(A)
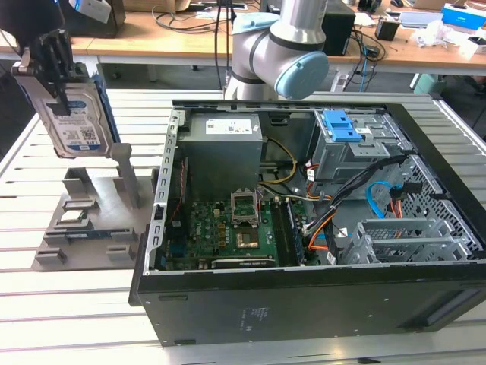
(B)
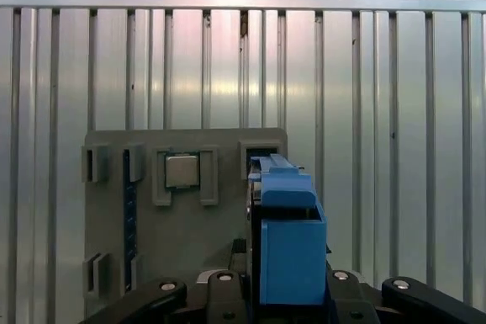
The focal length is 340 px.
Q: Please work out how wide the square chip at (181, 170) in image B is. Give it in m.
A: 0.032 metres
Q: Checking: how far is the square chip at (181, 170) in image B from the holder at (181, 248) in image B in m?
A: 0.081 metres
